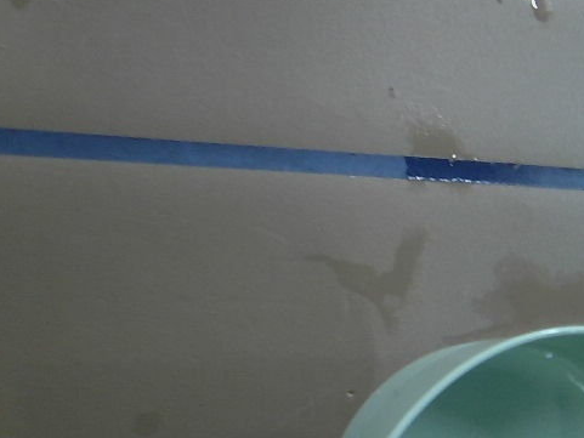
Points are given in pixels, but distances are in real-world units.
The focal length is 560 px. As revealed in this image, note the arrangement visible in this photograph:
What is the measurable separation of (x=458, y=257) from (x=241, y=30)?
5.19 inches

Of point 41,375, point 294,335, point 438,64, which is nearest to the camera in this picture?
point 41,375

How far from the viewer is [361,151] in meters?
0.237

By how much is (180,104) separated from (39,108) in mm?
51

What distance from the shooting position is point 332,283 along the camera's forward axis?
0.231 m

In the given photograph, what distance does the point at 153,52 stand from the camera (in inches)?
8.58

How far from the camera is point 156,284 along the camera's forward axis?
0.213 meters

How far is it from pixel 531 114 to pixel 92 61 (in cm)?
18.9

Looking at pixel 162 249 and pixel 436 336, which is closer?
pixel 162 249

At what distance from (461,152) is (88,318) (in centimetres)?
16.9

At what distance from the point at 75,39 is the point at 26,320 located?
105 millimetres

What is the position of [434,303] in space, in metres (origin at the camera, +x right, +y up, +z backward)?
(0.061, -0.036, -0.242)

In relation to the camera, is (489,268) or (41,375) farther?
(489,268)

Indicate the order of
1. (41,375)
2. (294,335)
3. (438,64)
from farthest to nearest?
(438,64) → (294,335) → (41,375)

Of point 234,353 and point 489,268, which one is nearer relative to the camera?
point 234,353

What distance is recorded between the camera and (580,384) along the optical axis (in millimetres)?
185

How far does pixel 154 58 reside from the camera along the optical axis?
0.218m

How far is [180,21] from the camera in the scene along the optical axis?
22.1cm

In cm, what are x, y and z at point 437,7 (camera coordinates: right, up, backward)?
(6.4, 9.2, -25.1)

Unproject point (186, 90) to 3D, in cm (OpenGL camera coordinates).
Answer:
(-4.1, 5.0, -22.0)

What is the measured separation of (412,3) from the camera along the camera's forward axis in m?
0.248

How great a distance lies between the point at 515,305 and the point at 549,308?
1.8 cm

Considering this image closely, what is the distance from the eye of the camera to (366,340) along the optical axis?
23.3cm
